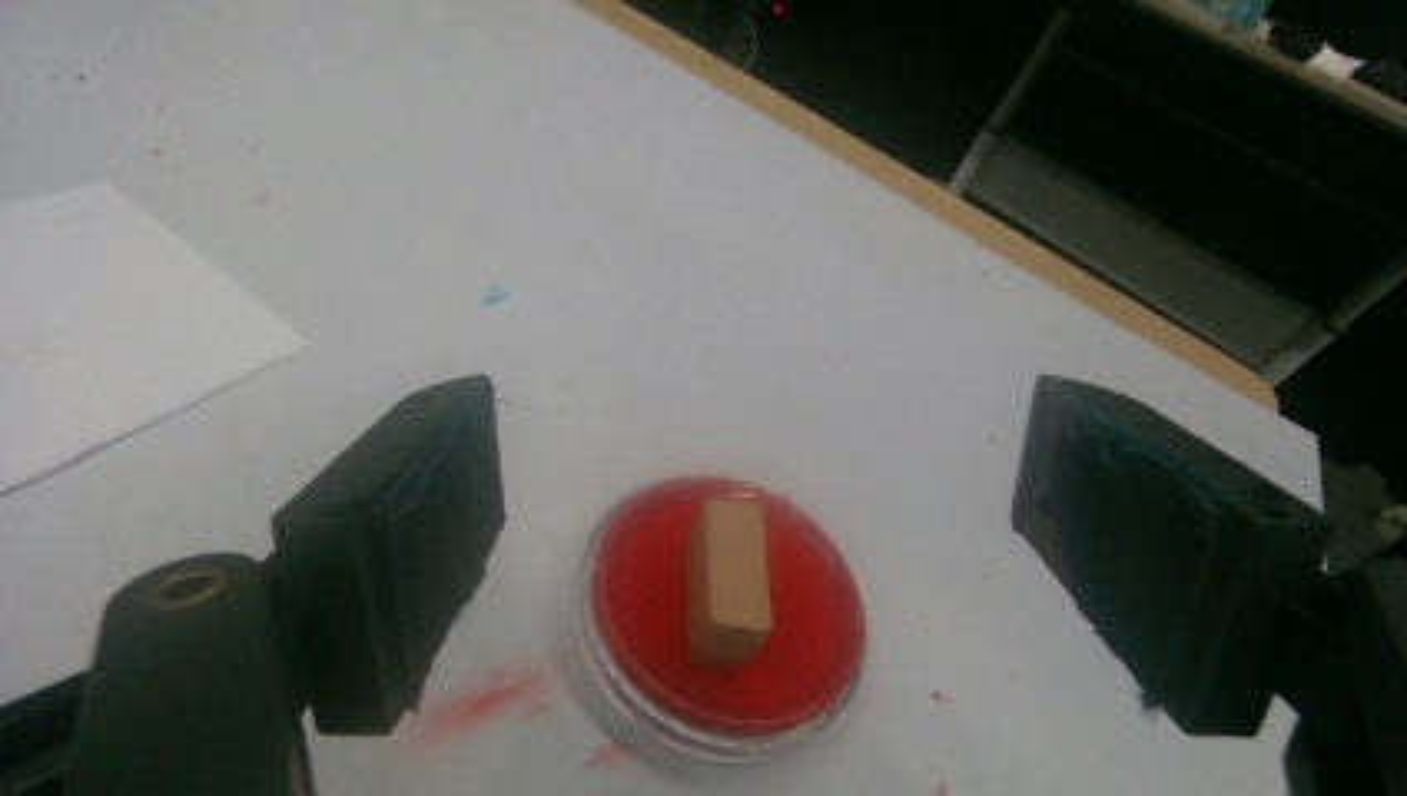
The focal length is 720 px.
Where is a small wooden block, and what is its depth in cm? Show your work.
Position in the image: (731, 582)
Opposite edges: (730, 502), (730, 668)
Size in the image = 668 − 502 = 166 px
Actual size ≈ 4.0 cm
Depth = focal length × actual size ÷ size in the image = 720 × 4.0 ÷ 166 = 17.3 cm
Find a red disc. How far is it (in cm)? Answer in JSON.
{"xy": [758, 701], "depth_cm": 17.3}
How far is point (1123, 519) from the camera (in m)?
0.08
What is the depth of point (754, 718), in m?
0.17
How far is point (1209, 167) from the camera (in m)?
1.37
